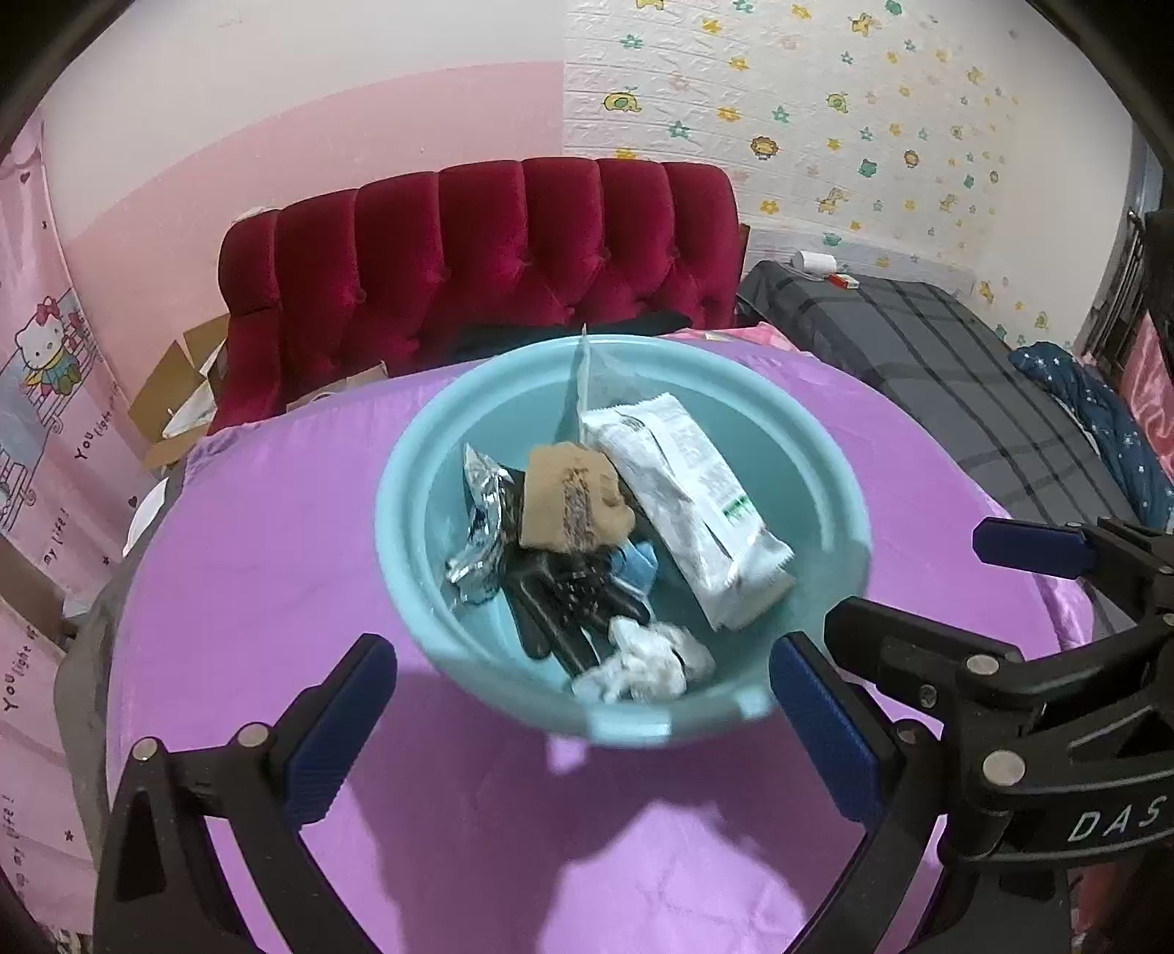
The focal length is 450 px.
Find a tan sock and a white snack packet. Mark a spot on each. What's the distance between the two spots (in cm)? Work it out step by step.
Tan sock: at (573, 500), depth ≈ 24.5 cm
White snack packet: at (698, 500), depth ≈ 24.0 cm
Gap across the image ≈ 6.8 cm
Depth gap = 24.5 - 24.0 = 0.5 cm
Total distance = √(gap across the image² + depth gap²) = √(6.8² + 0.5²) = 6.8 cm
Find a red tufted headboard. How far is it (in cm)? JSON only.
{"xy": [485, 257], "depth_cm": 84.4}
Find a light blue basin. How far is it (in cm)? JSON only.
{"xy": [412, 514], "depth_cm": 22.7}
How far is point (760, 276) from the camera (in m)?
1.136
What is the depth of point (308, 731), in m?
0.068
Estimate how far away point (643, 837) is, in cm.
19.7
